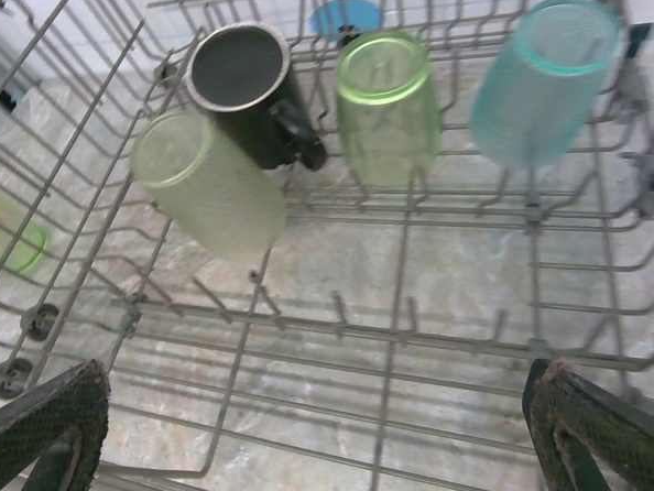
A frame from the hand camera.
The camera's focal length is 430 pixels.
Sweeping a sheet leftward across the whole view, which ends up covered last: the green tumbler @ (x=385, y=91) or the black mug? the black mug
If the image were mirrored left to right before planning, on which side, left or right, would the teal tumbler @ (x=535, y=100) appear? left
To pass between the teal tumbler @ (x=535, y=100) and the black mug without going around either, which side of the black mug should the fingers skim past, right or left? right
